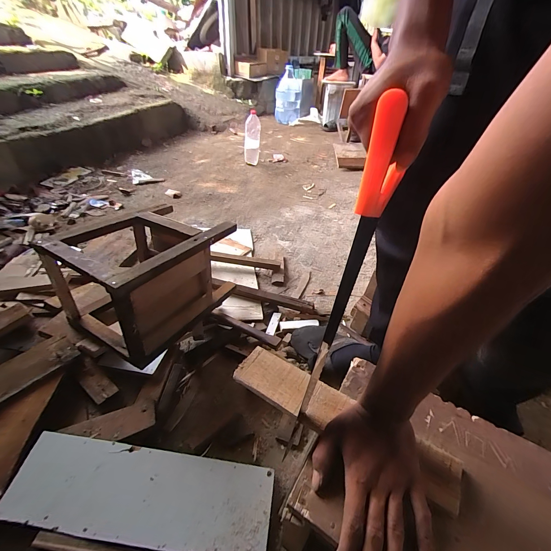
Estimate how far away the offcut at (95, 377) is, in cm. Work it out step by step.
Edge pixels: (80, 358), (113, 395)
Real size ~ 10.6 cm
Apparent size = sqrt((113 - 80)**2 + (395 - 358)**2) = 50 px
Focal length ~ 280 px
Distance from the camera = focal length * real size / apparent size = 280 * 10.6 / 50 = 59.4 cm
